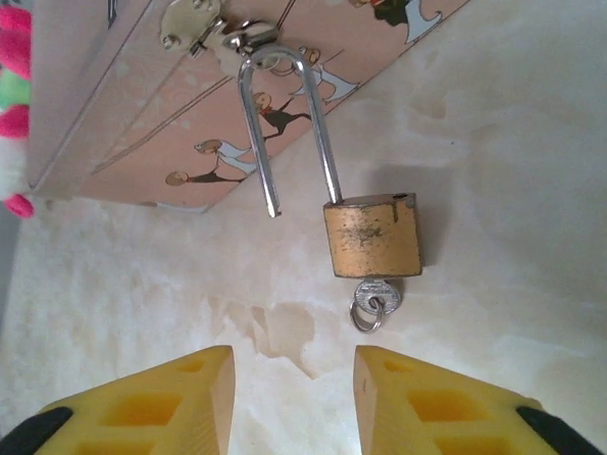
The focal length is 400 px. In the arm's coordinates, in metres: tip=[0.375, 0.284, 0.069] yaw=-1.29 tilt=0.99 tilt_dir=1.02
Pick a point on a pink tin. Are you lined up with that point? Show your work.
Pink tin: at (170, 99)
Where the gripper would land if lowered vertically: (416, 346)
Error right in the picture ≈ -0.049 m
Error up in the picture ≈ 0.083 m
Picture right, in the arm's axes = (cos(yaw), sin(yaw)) = (cos(-1.29), sin(-1.29)) = (0.277, -0.961)
Picture up, in the arm's axes = (-sin(yaw), cos(yaw)) = (0.961, 0.277)
Move = error right × picture right + error up × picture up = -0.049 × (0.277, -0.961) + 0.083 × (0.961, 0.277) = (0.066, 0.070) m
Target = tip + move = (0.375, 0.284) + (0.066, 0.070) = (0.441, 0.354) m
Length of the move = √(0.066² + 0.070²) = 0.096 m
Lined up (within 0.02 m)? 0.096 ≥ 0.02, so no
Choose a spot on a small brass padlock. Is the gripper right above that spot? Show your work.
Small brass padlock: at (373, 239)
Where the gripper would land if lowered vertically: (416, 346)
Error right in the picture ≈ -0.002 m
Error up in the picture ≈ 0.034 m
Picture right, in the arm's axes = (cos(yaw), sin(yaw)) = (cos(-1.29), sin(-1.29)) = (0.277, -0.961)
Picture up, in the arm's axes = (-sin(yaw), cos(yaw)) = (0.961, 0.277)
Move = error right × picture right + error up × picture up = -0.002 × (0.277, -0.961) + 0.034 × (0.961, 0.277) = (0.032, 0.011) m
Target = tip + move = (0.375, 0.284) + (0.032, 0.011) = (0.407, 0.295) m
Length of the move = √(0.032² + 0.011²) = 0.034 m
Lined up (within 0.02 m)? 0.034 ≥ 0.02, so no
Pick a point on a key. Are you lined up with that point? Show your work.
Key: at (375, 296)
Where the gripper would land if lowered vertically: (416, 346)
Error right in the picture ≈ -0.014 m
Error up in the picture ≈ 0.017 m
Picture right, in the arm's axes = (cos(yaw), sin(yaw)) = (cos(-1.29), sin(-1.29)) = (0.277, -0.961)
Picture up, in the arm's axes = (-sin(yaw), cos(yaw)) = (0.961, 0.277)
Move = error right × picture right + error up × picture up = -0.014 × (0.277, -0.961) + 0.017 × (0.961, 0.277) = (0.012, 0.018) m
Target = tip + move = (0.375, 0.284) + (0.012, 0.018) = (0.387, 0.302) m
Length of the move = √(0.012² + 0.018²) = 0.022 m
Lined up (within 0.02 m)? 0.022 ≥ 0.02, so no
